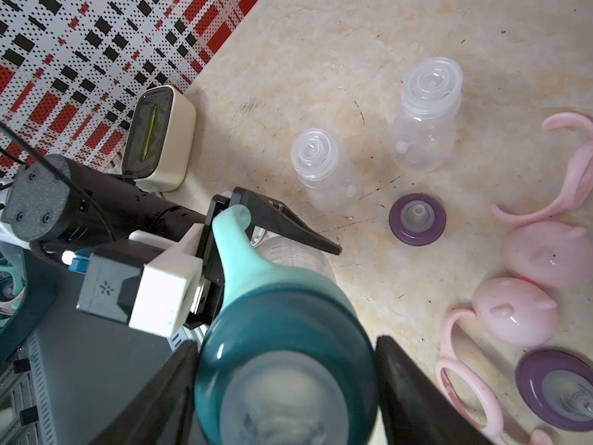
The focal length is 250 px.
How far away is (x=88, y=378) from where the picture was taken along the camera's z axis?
0.50 m

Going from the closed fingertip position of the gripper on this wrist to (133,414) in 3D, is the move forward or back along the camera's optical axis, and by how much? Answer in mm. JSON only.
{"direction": "back", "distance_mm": 42}

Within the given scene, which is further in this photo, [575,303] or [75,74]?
[75,74]

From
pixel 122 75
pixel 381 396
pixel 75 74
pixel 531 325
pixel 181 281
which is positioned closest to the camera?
pixel 381 396

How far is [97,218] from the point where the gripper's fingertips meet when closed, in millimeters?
155

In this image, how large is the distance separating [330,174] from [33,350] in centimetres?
81.1

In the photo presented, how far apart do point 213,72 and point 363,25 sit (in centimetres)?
33.0

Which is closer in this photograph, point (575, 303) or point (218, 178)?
point (575, 303)

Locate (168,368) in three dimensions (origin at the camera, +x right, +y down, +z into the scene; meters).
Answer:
(-0.036, 0.038, 0.068)

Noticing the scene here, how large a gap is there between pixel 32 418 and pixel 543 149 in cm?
104.5

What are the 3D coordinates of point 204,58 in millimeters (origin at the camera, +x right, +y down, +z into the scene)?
(-235, -389, 616)

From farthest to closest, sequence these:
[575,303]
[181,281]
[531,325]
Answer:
1. [575,303]
2. [531,325]
3. [181,281]

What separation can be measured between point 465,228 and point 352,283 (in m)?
0.16

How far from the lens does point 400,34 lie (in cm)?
42.6

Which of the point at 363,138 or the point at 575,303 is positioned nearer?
the point at 575,303

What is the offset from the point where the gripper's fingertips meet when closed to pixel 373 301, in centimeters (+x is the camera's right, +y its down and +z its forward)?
(10.9, 5.2, 25.5)

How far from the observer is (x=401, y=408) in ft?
0.22

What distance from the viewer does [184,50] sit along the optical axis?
576 mm

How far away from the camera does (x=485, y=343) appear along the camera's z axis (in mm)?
303

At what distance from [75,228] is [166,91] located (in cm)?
44.1

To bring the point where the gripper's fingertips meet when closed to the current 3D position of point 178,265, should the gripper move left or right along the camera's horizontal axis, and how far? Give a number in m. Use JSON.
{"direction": "left", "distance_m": 0.056}

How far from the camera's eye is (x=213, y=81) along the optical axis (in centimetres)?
55.5

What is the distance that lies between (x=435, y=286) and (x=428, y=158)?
0.15m

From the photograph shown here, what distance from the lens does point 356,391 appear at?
0.08m

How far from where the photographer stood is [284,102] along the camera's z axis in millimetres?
474

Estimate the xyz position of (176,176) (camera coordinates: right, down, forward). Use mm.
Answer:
(-247, -89, 498)

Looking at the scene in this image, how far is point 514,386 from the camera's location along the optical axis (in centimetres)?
28.7
